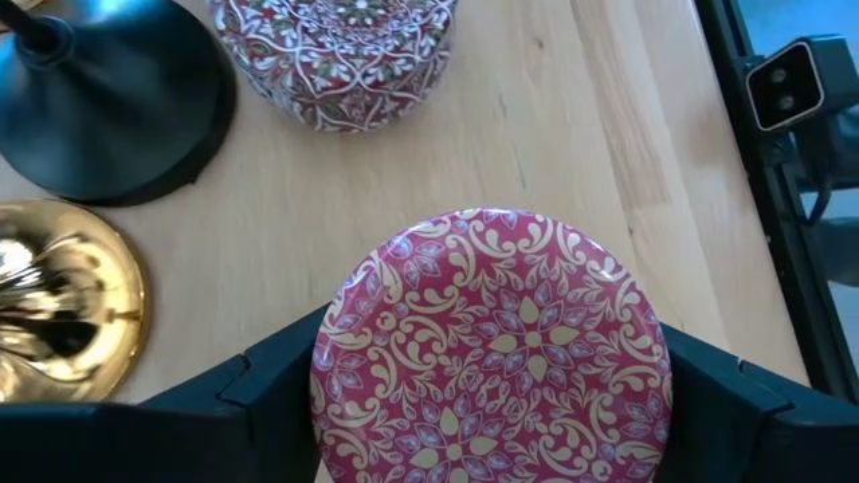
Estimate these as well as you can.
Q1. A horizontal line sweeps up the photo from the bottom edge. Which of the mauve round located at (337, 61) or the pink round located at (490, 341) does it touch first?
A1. the pink round

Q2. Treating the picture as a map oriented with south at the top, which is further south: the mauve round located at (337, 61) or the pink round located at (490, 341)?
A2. the mauve round

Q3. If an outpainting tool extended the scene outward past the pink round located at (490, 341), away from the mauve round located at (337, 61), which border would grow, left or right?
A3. right

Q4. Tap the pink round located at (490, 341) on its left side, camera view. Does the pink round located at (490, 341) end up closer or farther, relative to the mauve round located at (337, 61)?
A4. farther

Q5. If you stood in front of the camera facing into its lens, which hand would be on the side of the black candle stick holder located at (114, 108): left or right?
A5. right

